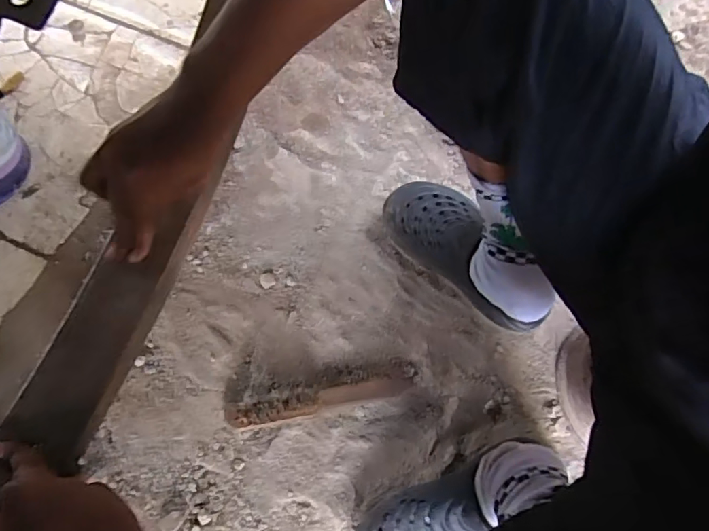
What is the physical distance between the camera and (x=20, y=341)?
2.164 feet

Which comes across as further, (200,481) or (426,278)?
(426,278)

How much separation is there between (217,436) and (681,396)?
499mm

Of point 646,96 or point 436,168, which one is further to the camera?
point 436,168

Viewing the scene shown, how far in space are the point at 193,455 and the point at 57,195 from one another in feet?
1.40

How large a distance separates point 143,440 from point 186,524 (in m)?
0.11

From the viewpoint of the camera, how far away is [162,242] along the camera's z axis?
18.58 inches

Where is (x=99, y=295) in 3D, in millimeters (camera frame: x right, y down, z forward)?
(-226, 27, 456)

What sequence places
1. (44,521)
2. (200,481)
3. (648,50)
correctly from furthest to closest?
(200,481), (648,50), (44,521)

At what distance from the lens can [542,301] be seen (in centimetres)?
66.4

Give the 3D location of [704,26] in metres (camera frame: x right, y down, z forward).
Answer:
(0.600, -0.411, 0.921)

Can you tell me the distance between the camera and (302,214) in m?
0.76

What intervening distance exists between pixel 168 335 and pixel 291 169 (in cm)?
29.1

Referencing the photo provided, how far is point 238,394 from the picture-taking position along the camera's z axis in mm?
671

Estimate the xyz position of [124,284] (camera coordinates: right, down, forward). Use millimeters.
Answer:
(-207, 17, 464)

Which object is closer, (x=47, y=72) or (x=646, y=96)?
(x=646, y=96)

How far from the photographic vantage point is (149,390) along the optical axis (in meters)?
0.66

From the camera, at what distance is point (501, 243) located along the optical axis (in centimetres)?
61.8

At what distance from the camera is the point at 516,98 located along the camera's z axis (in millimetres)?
449

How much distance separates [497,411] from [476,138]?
37.6 cm

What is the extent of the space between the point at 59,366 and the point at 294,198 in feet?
1.34

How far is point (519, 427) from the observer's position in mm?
693

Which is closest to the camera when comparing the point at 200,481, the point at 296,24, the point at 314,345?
the point at 296,24
